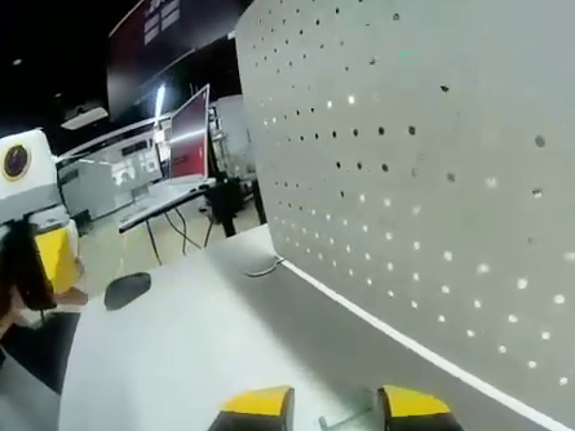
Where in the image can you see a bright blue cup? I'd need a view that shows the bright blue cup, and this one doesn't.
Need depth of the green hook at <346, 420> from the camera. In cm, please. 14.8 centimetres
